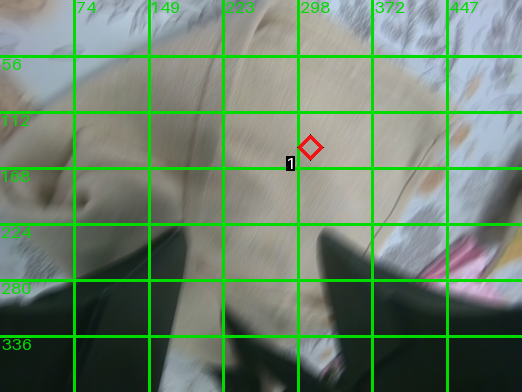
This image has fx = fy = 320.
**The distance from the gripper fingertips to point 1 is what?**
5.9 centimeters

